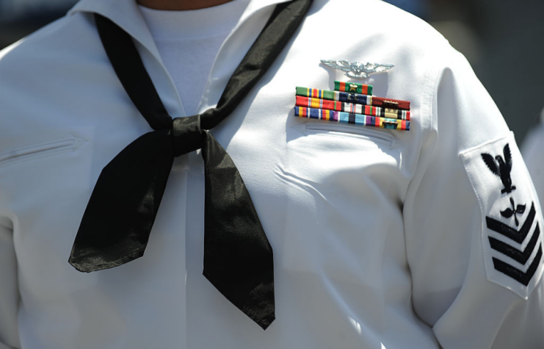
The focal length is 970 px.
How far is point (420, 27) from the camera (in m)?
0.92
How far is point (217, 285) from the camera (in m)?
0.83
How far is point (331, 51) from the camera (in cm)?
90.2
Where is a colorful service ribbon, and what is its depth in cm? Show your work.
Pixel: (352, 118)
Edge pixels: (294, 111), (409, 126)
Size in the image = √((409 - 294)² + (126 - 111)²) = 116 px
Actual size ≈ 10.5 cm
Distance from the camera = focal length · actual size / size in the image = 970 · 10.5 / 116 = 87.8 cm
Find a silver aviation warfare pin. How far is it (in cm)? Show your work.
Pixel: (357, 67)
Edge pixels: (321, 62), (393, 66)
Size in the image = √((393 - 321)² + (66 - 62)²) = 72 px
Actual size ≈ 6.7 cm
Distance from the camera = focal length · actual size / size in the image = 970 · 6.7 / 72 = 90.3 cm
